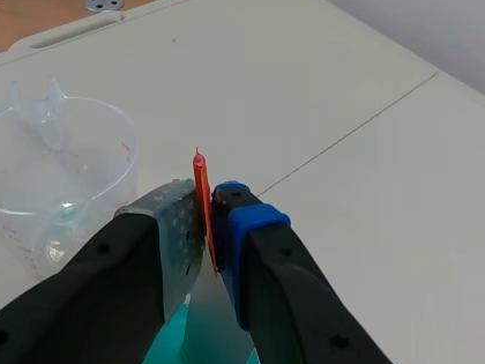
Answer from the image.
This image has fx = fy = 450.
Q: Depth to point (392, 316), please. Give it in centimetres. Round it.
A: 30 cm.
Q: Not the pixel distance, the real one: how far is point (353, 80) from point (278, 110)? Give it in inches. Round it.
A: 4 in.
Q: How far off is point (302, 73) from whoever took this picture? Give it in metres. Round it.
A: 0.46 m.
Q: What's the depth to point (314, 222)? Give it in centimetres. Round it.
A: 34 cm.
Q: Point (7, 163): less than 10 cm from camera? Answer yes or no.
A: No.
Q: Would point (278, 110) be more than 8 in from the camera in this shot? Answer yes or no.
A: Yes.
